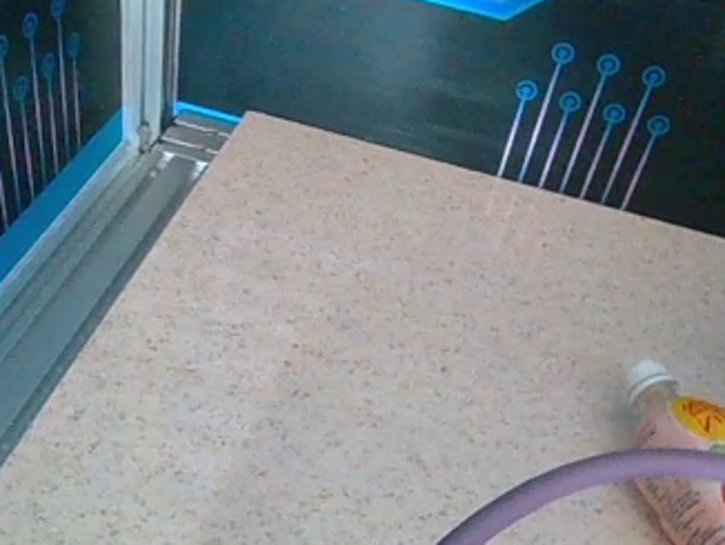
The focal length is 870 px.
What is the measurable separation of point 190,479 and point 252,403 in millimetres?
64

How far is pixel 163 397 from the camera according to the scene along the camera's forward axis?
521 mm

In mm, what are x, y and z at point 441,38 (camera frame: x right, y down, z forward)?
(64, -190, 699)

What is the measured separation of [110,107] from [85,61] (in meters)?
0.08

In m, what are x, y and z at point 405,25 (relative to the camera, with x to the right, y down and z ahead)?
(0.035, -0.201, 0.699)

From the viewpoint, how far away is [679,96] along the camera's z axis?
0.69m

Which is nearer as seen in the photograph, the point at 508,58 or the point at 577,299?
the point at 577,299

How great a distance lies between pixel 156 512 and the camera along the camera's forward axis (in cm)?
46.4

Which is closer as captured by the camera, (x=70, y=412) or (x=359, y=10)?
(x=70, y=412)

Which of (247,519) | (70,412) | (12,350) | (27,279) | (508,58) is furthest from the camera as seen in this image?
(508,58)

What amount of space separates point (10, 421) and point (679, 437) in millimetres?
385

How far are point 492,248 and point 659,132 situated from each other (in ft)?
0.56

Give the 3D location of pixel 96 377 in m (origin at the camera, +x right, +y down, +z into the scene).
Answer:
(-0.161, 0.063, 0.524)

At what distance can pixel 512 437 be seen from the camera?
1.781ft

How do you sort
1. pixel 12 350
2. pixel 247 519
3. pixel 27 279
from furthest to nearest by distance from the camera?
pixel 27 279 → pixel 12 350 → pixel 247 519

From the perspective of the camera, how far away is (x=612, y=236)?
28.41 inches

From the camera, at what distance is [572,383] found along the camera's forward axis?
587mm

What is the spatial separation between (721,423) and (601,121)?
1.006 ft

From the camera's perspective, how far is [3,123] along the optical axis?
22.60 inches

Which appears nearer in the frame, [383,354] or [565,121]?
[383,354]

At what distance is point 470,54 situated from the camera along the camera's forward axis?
2.302 feet

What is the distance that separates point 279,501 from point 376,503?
55mm

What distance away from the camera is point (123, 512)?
459 mm
